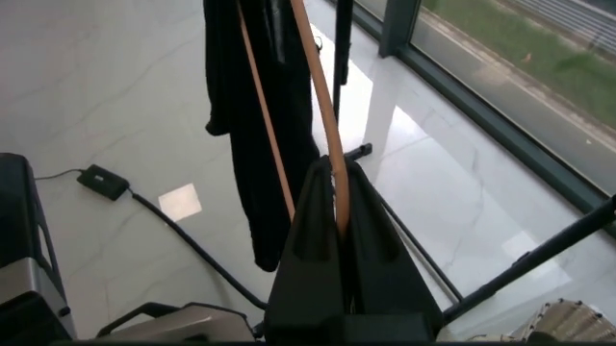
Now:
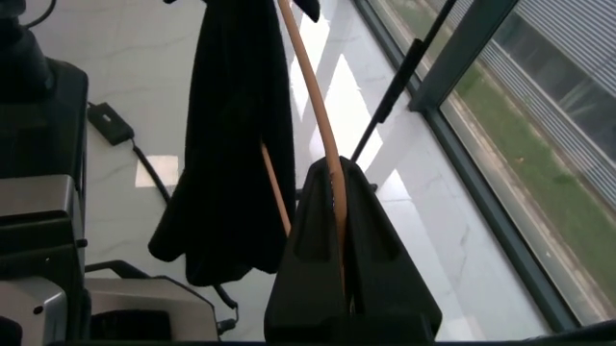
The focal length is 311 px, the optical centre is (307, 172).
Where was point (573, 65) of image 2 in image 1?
out of view
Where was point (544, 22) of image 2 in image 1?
out of view
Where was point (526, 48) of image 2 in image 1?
out of view
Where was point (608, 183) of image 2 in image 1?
out of view
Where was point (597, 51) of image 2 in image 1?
out of view
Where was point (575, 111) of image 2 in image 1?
out of view
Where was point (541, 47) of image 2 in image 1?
out of view
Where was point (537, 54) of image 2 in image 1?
out of view
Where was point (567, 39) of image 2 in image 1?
out of view
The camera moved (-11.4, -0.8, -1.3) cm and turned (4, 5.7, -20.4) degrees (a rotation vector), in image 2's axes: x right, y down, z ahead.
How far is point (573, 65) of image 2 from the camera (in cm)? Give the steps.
Same point in image 1: out of view, so can't triangulate
Depth ≈ 118.3 cm
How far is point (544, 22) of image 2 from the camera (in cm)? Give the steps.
Same point in image 1: out of view, so can't triangulate
Depth ≈ 126.8 cm
